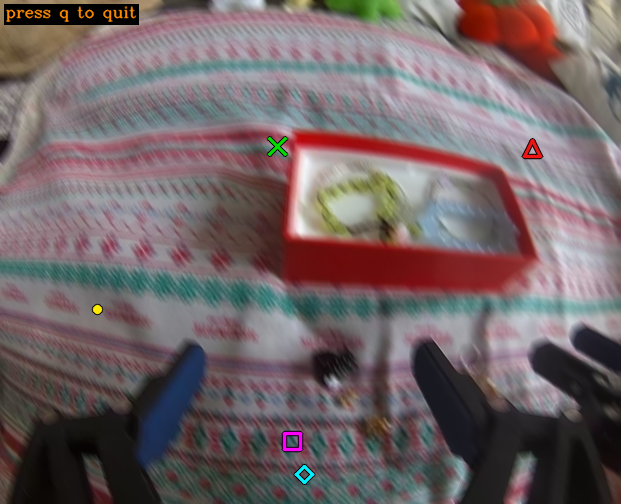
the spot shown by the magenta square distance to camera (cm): 14.3
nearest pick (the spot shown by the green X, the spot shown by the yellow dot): spot shown by the yellow dot
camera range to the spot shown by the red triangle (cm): 30.1
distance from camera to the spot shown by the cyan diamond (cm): 13.3
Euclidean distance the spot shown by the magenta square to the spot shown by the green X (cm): 22.7
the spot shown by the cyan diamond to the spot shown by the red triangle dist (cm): 47.0
